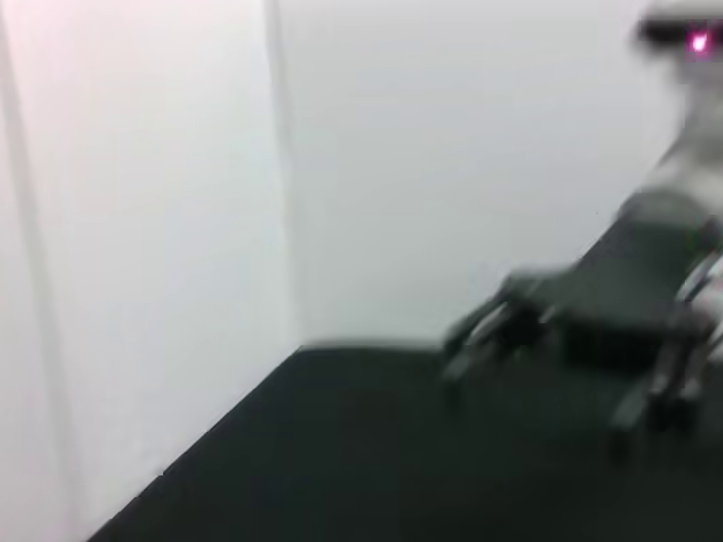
- closer one (the surface at (299, 294), the white wall near (135, 199)): white wall near (135, 199)
- which farther the surface at (279, 56) or the tablecloth near (351, 499): surface at (279, 56)
- measured depth of the surface at (436, 368) (centimetres): 87.4
- farther one between the surface at (276, 496) and the surface at (230, 105): surface at (230, 105)
- distance camera to the surface at (195, 511) (centimetres): 64.8
- line length the surface at (230, 105) to the surface at (436, 368) (centimetres): 34.5
